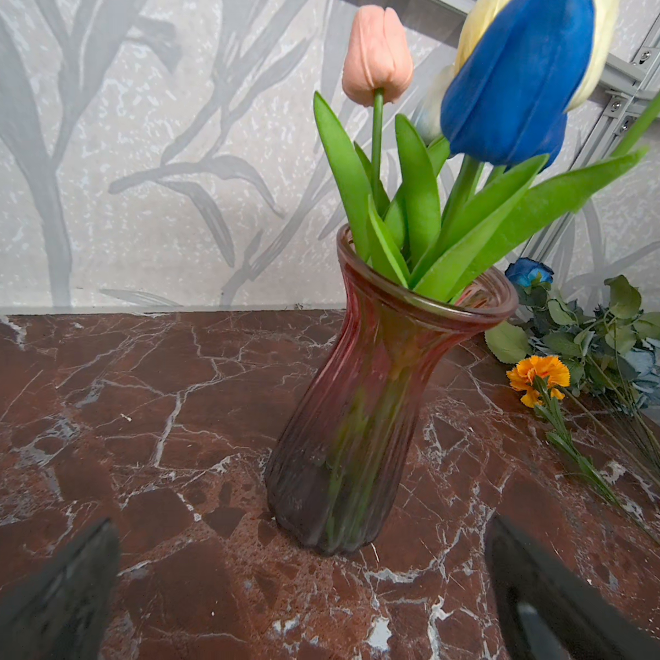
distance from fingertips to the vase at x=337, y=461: 154 mm
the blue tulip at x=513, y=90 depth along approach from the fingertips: 57 mm
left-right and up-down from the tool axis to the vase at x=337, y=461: right by 26 mm and down by 94 mm
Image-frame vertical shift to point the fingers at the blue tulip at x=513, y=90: up
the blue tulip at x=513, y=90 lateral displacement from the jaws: right by 60 mm
